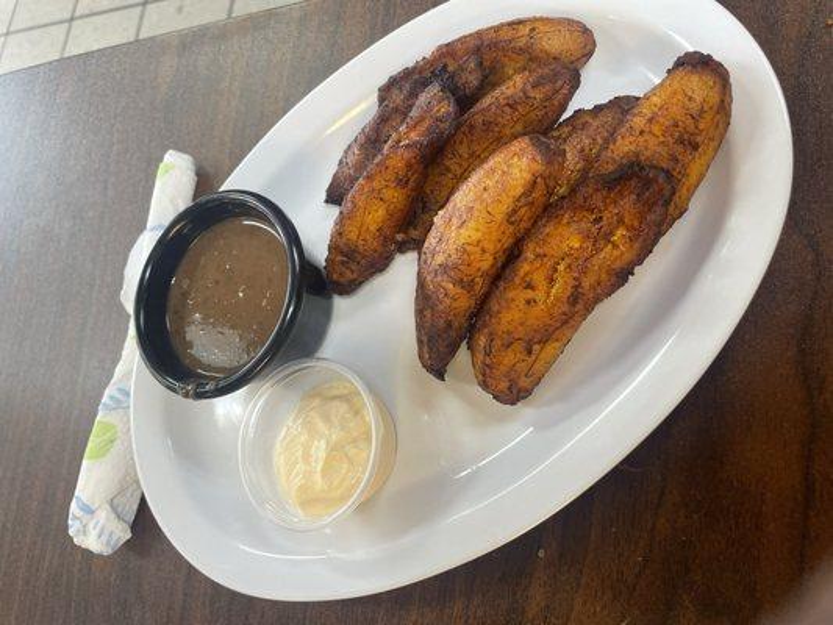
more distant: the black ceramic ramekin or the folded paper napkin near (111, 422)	folded paper napkin
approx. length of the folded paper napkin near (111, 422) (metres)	0.174
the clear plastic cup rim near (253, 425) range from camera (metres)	0.417
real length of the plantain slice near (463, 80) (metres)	0.114
